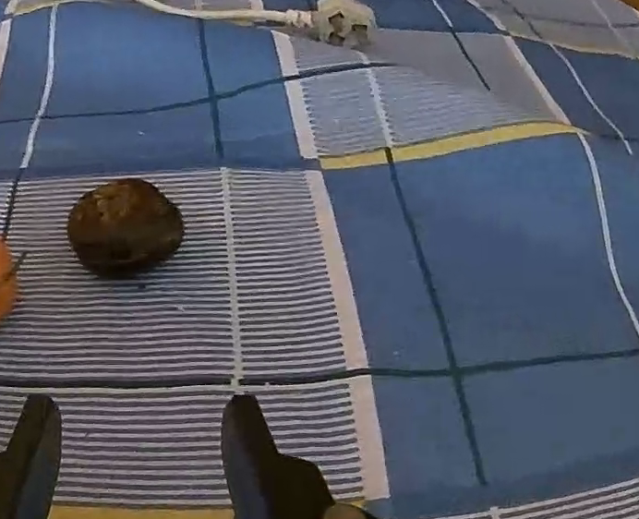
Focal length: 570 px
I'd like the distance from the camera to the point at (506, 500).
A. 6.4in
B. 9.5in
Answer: A
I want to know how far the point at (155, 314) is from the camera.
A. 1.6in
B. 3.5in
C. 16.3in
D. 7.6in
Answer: D
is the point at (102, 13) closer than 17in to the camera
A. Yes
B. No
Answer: A
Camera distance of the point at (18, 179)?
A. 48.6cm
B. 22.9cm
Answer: B
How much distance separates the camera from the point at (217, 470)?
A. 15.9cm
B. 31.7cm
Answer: A
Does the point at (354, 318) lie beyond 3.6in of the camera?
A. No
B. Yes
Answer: B
